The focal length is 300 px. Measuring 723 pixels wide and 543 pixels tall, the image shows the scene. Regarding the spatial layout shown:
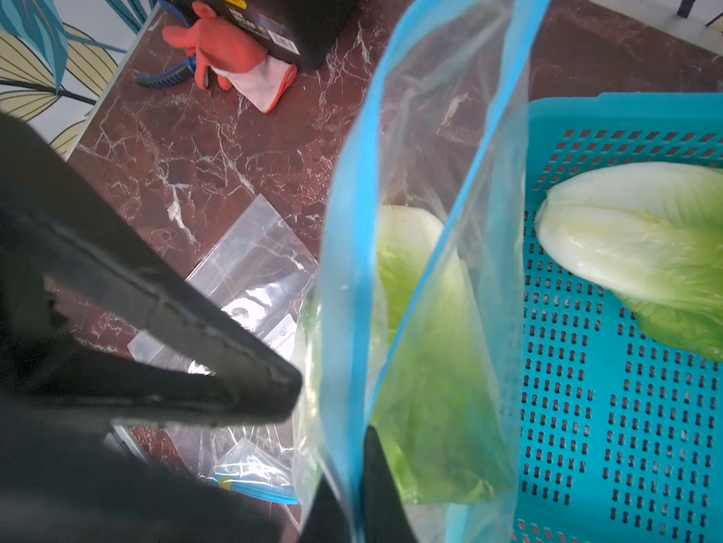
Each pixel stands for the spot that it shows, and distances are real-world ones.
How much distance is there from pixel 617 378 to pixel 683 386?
50 mm

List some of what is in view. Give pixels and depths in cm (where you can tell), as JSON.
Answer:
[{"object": "perforated teal basket", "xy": [632, 423], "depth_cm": 28.2}, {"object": "clear zipper bag", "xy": [425, 141]}, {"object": "glove", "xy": [227, 46], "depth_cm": 37.2}]

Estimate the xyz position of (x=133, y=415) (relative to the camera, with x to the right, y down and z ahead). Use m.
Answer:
(-0.054, 0.032, 0.071)

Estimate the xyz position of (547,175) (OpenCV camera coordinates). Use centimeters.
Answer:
(17.0, -8.2, 28.3)

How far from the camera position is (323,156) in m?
0.374

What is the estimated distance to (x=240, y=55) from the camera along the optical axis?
0.375 meters

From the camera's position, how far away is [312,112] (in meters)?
0.383

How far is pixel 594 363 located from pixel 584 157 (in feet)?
0.576

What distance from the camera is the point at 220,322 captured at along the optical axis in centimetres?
6.2

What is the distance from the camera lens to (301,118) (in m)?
0.386

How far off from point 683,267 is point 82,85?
0.804 metres

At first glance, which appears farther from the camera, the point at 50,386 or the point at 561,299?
the point at 561,299

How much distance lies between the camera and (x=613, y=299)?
0.294 m

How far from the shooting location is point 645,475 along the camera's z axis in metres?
0.277

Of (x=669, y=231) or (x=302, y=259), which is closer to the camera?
(x=669, y=231)

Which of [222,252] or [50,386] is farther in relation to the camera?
[222,252]

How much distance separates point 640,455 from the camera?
27.9 centimetres

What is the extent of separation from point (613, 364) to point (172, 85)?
628 millimetres
